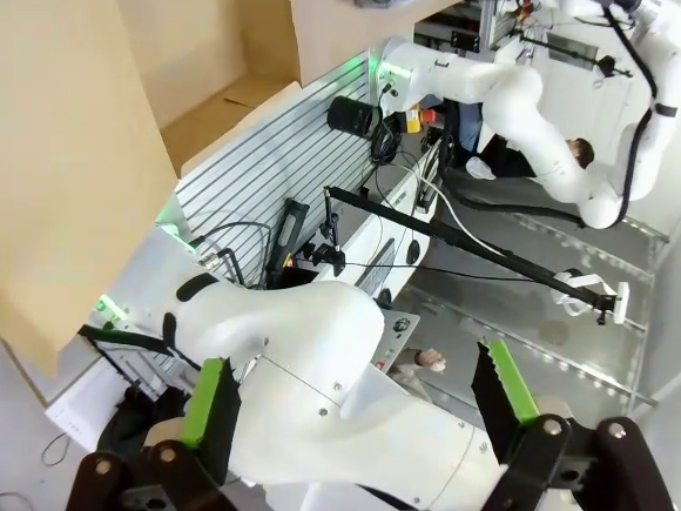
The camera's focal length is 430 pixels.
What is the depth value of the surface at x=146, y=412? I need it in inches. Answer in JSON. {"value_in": 40.9}
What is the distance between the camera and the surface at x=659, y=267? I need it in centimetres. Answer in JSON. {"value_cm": 304.7}
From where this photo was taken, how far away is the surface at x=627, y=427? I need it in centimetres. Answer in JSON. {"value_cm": 8.6}
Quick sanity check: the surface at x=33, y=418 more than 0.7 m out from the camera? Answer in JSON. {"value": true}
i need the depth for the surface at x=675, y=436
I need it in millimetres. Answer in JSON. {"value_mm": 1722}
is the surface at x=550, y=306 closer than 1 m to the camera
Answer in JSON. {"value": false}
